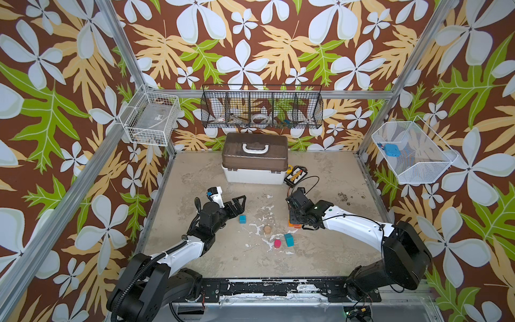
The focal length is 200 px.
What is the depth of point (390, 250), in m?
0.43
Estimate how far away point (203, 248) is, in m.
0.62
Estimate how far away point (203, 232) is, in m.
0.69
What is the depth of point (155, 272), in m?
0.43
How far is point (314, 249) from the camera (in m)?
0.86
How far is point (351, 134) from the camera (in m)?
1.17
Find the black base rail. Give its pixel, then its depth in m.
(312, 290), 0.768 m
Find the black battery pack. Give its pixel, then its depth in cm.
(298, 172), 110.1 cm
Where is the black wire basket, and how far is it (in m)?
(228, 108), 0.996 m
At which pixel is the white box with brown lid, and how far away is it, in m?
(246, 158), 0.913 m
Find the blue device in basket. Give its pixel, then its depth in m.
(391, 150), 0.872 m
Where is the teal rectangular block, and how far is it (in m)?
(289, 239), 0.875 m
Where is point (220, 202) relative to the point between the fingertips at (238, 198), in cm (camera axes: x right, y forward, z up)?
-6.0, -8.8, -0.2
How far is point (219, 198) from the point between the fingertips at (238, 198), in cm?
10.8
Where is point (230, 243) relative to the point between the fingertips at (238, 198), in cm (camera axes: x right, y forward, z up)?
-3.4, 1.4, -19.9
